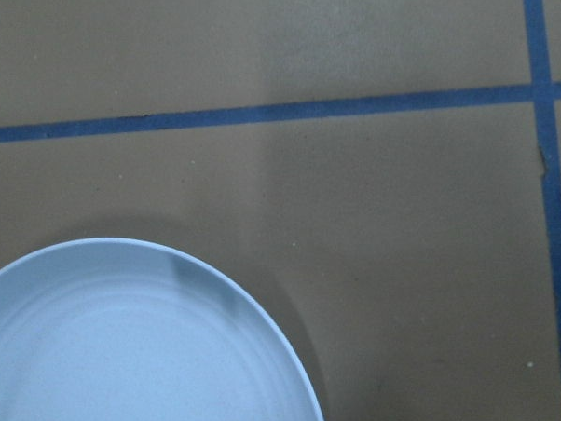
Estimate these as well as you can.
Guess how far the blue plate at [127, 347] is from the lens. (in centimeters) 24.3 centimeters.
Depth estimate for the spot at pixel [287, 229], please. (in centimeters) 24.1 centimeters.
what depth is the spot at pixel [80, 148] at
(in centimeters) 26.5 centimeters.
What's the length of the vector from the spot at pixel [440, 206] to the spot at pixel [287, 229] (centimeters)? 8.3 centimeters.
